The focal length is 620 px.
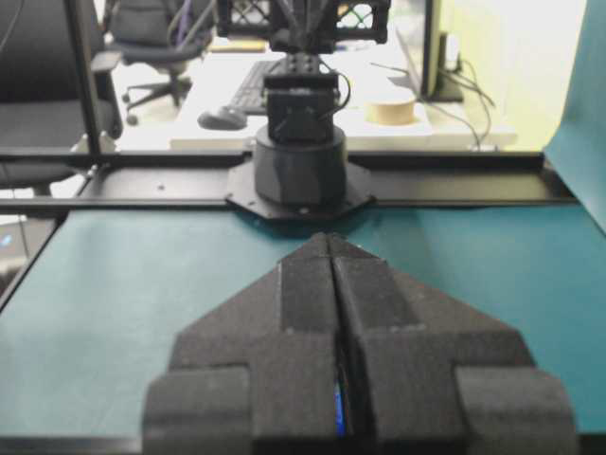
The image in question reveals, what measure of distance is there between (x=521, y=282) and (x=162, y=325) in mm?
338

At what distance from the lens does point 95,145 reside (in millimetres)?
842

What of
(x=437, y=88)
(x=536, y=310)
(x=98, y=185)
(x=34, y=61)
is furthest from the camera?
(x=34, y=61)

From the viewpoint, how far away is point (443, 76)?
1.264 meters

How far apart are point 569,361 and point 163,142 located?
2.533 m

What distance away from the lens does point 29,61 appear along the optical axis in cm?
173.0

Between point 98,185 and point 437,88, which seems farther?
point 437,88

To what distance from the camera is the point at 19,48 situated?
1710 mm

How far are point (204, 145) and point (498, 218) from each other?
49.4cm

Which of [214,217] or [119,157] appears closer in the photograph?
[214,217]

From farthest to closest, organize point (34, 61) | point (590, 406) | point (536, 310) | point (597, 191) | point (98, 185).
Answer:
point (34, 61)
point (98, 185)
point (597, 191)
point (536, 310)
point (590, 406)

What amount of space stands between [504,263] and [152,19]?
2.649 m

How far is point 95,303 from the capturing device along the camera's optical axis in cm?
57.4

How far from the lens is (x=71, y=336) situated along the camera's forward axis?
53.4cm

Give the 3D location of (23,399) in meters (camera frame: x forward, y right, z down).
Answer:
(0.470, -0.211, 0.125)

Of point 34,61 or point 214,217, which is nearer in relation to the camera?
point 214,217

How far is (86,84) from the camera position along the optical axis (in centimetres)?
80.1

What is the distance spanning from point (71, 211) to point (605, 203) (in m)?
0.602

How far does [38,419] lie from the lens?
45.3 centimetres

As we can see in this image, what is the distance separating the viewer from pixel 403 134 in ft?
3.293

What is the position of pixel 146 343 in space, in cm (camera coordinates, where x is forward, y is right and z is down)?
(52.7, -13.1, 9.2)

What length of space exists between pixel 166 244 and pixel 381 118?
50.1cm

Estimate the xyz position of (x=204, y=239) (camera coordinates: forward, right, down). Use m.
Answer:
(0.678, -0.105, 0.003)
